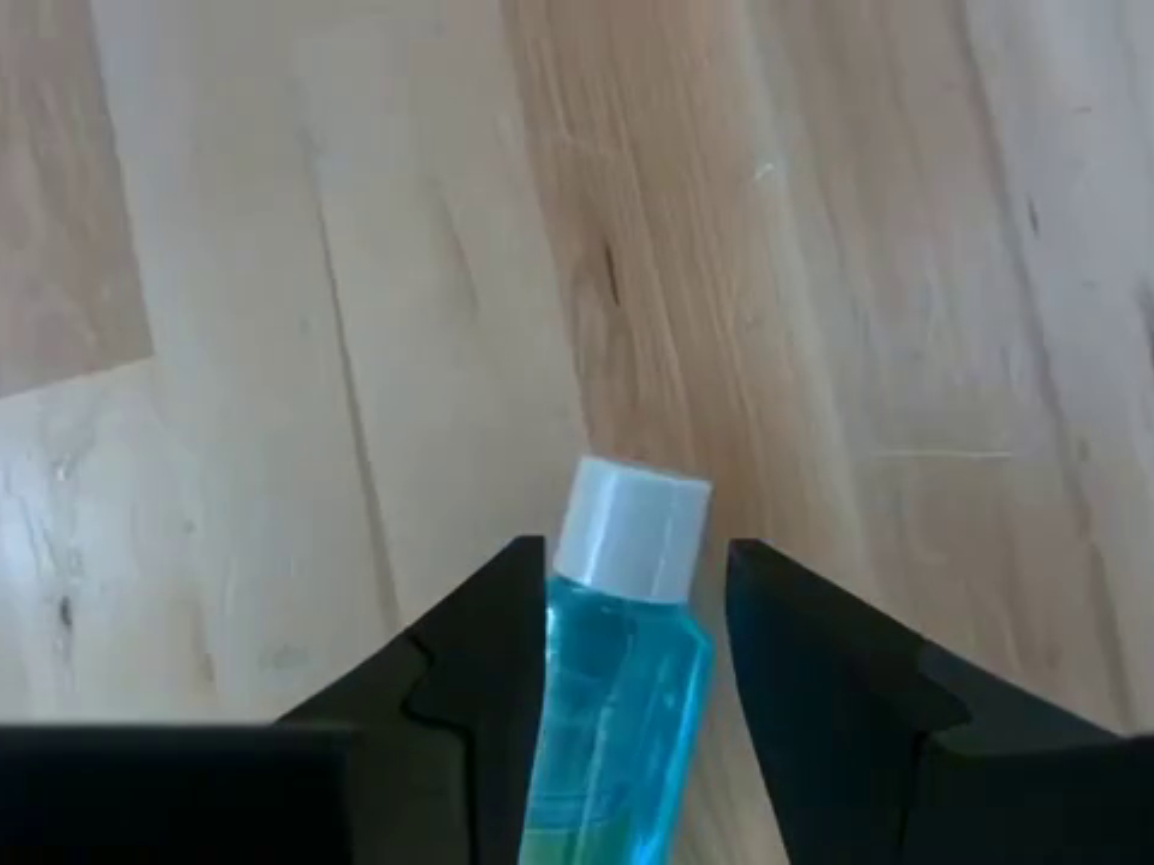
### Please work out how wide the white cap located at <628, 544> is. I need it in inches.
0.9in

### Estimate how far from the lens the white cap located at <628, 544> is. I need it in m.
It's about 0.123m away.

